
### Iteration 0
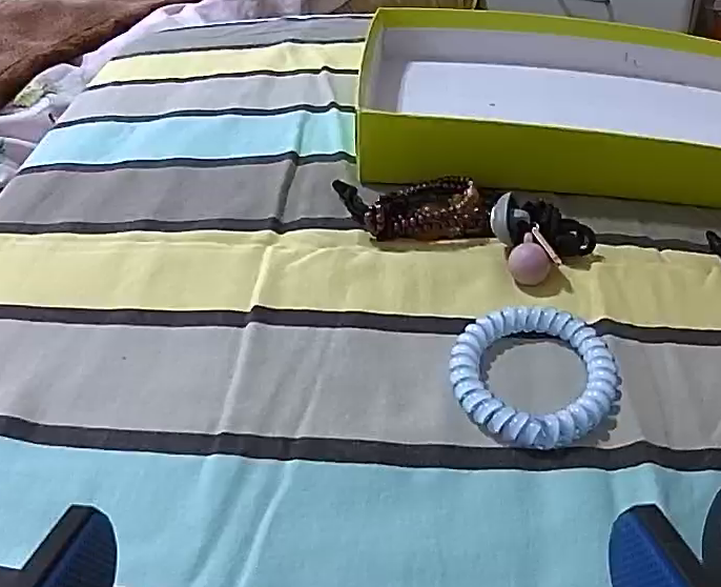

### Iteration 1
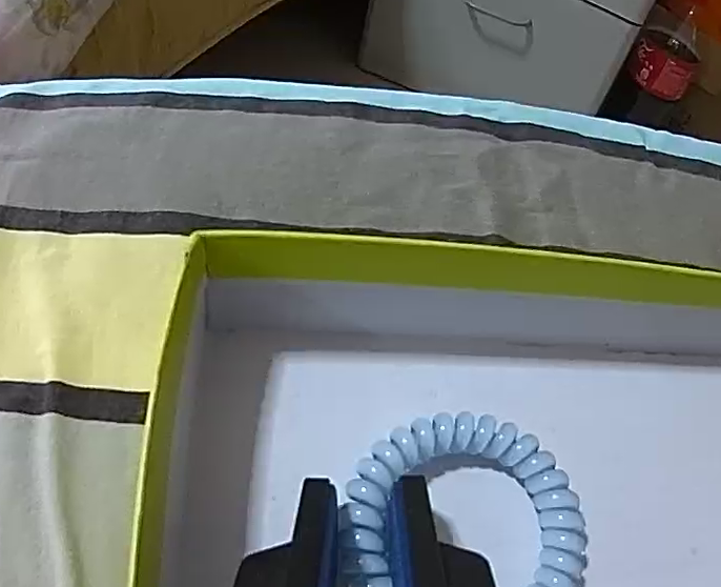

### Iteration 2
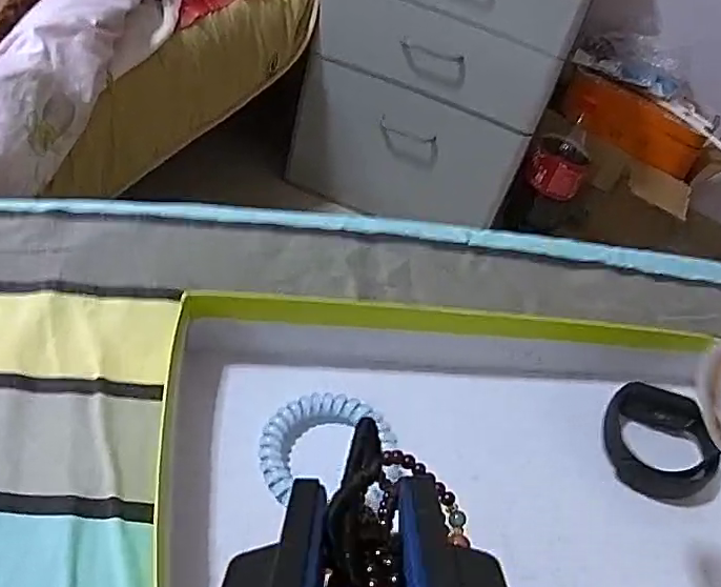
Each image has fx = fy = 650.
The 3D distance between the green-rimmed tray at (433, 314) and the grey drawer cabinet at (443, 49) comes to 77.0 cm.
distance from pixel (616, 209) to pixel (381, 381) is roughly 107.5 cm
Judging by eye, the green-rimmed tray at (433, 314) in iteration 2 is 26.6 cm from the camera.
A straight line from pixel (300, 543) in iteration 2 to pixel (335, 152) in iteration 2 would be 105.7 cm long.
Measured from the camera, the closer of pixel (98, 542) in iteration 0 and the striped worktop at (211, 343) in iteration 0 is pixel (98, 542) in iteration 0.
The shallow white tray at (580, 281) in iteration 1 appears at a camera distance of 14.2 cm.
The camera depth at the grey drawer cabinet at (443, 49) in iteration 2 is 92.9 cm.
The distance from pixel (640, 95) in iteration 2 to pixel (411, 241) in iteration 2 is 99.1 cm.
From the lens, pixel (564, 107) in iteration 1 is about 91.8 cm away.
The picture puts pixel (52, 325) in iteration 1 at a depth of 14.2 cm.
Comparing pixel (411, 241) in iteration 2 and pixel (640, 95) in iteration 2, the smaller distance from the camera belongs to pixel (411, 241) in iteration 2.
